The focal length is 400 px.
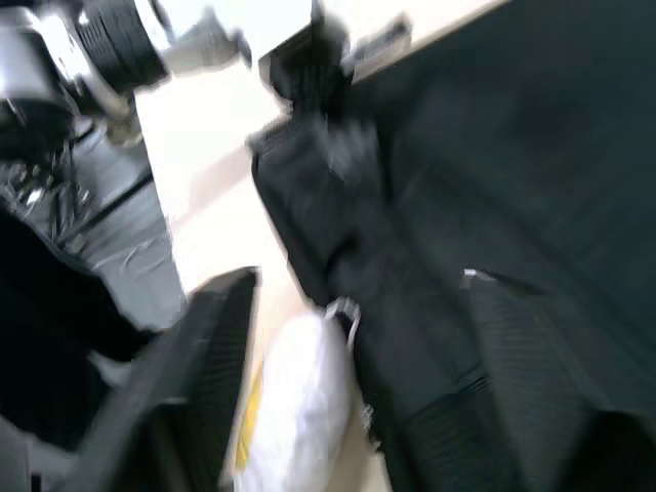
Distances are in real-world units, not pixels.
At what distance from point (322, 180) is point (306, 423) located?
153 mm

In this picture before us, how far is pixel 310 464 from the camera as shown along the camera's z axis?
15.6cm

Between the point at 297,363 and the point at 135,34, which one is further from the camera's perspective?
the point at 135,34

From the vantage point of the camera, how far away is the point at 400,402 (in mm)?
177

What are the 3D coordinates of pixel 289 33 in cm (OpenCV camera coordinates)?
(-1.9, -10.1, 19.2)

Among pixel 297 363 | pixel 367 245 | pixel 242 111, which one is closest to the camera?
pixel 297 363

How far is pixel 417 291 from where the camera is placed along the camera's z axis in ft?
0.68

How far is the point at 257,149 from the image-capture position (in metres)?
0.30

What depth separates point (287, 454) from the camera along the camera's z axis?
0.15 metres

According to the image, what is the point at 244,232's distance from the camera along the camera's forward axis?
282mm

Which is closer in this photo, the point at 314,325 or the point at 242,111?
the point at 314,325

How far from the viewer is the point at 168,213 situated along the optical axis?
1.100ft

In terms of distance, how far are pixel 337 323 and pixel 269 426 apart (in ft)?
0.19

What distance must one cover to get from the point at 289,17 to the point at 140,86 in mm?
141

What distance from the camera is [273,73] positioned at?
258mm

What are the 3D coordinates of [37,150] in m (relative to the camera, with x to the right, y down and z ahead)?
(-0.202, -0.065, 0.277)

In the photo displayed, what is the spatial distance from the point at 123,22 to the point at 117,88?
0.137 ft

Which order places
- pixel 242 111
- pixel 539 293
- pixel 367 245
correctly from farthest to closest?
pixel 242 111 → pixel 367 245 → pixel 539 293

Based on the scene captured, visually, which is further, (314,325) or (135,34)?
(135,34)

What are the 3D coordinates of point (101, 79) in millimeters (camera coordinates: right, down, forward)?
(-148, -107, 259)

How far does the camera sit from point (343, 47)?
0.865 feet

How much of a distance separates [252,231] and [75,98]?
0.474 feet

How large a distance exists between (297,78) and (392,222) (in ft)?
0.37
